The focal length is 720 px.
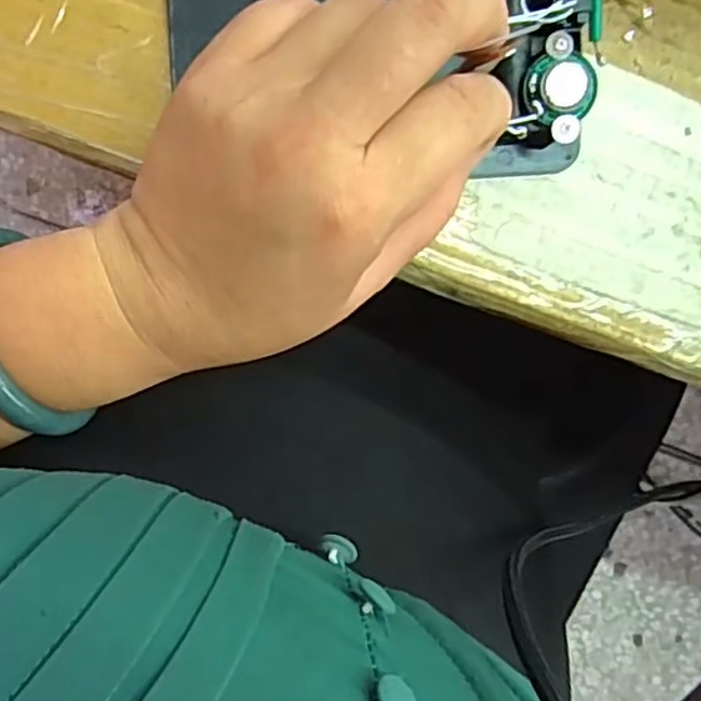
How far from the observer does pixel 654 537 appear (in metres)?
1.148

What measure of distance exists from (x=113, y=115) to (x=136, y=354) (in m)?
0.084

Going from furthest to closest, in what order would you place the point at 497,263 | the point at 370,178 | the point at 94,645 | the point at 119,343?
the point at 497,263 > the point at 119,343 > the point at 370,178 > the point at 94,645

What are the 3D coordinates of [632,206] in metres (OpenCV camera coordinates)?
(0.093, -0.049, 0.270)

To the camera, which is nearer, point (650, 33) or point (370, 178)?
point (370, 178)

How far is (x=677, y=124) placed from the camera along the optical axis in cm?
27.1

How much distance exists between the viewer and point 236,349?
0.705 ft

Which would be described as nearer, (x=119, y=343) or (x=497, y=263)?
(x=119, y=343)

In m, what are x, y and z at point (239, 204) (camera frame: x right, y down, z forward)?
(-0.030, -0.038, 0.185)

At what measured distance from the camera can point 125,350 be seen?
0.698ft

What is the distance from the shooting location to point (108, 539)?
15.1cm

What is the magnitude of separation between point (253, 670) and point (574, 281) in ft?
0.582

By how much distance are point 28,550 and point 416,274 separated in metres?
0.165

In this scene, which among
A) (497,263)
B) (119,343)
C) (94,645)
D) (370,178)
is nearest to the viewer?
(94,645)

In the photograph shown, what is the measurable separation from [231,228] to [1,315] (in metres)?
0.076

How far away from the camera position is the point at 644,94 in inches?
10.52

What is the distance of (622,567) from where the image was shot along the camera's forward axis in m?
1.145

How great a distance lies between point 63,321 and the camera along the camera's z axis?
203 millimetres

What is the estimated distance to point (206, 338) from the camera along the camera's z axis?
0.691 ft

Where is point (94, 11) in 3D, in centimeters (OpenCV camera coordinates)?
(-8.6, -11.2, 23.1)

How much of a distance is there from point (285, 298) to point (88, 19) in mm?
122

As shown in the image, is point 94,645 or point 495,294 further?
point 495,294

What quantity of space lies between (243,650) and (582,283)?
0.178m
